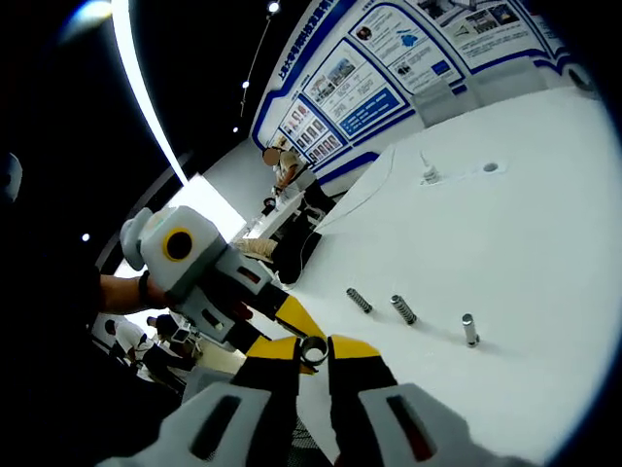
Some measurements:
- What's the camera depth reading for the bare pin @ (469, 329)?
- 5.5 inches
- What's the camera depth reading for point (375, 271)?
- 15.3 inches
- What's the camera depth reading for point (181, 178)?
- 129.3 inches
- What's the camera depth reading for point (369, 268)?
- 16.3 inches
